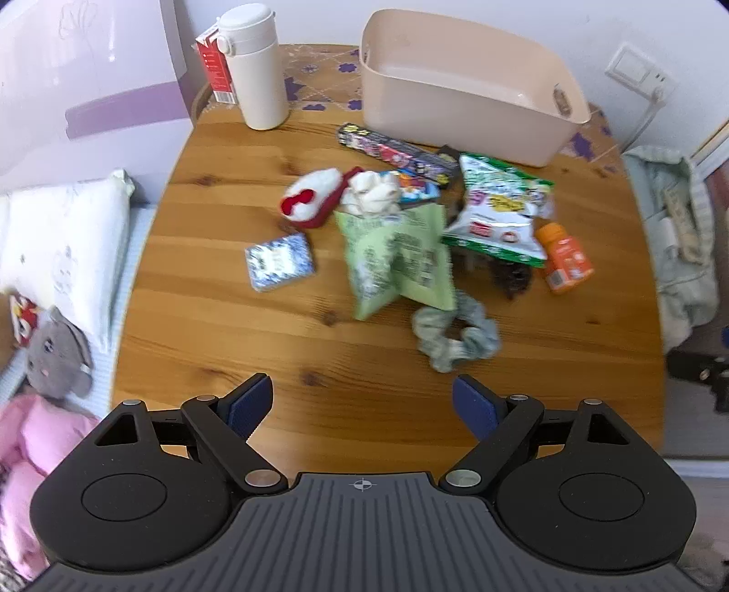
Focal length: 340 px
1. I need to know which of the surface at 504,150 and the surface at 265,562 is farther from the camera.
surface at 504,150
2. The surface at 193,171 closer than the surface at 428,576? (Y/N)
N
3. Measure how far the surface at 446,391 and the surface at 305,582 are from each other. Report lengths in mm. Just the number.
282
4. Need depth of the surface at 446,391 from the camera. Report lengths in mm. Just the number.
304
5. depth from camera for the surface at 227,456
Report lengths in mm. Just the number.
67
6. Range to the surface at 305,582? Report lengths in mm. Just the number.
37
